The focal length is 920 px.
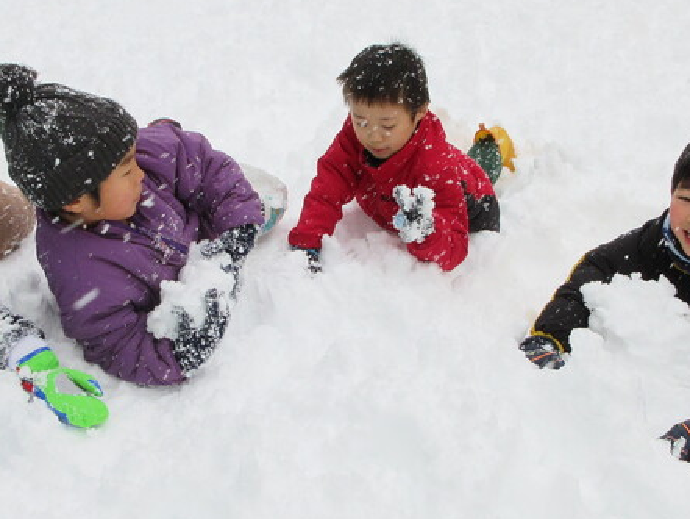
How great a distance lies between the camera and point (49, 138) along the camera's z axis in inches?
100

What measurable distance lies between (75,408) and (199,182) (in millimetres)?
1029

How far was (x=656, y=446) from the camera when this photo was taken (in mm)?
2440

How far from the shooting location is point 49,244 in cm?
279

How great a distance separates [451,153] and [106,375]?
152 centimetres

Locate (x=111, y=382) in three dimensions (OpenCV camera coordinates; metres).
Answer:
(-0.70, 0.37, 2.78)

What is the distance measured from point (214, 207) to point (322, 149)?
129 centimetres

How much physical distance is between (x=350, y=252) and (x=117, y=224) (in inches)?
40.2

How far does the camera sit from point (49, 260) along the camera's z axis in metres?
2.78

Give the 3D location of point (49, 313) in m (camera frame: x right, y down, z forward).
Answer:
(-0.99, 0.18, 3.10)

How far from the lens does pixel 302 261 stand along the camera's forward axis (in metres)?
3.38

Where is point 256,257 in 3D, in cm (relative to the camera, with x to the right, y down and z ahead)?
(-33, -1, 349)

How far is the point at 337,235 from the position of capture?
3671 millimetres

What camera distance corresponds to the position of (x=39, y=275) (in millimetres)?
3214

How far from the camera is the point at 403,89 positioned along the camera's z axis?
10.5 feet

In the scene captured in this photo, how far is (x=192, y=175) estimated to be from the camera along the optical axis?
3.21 m
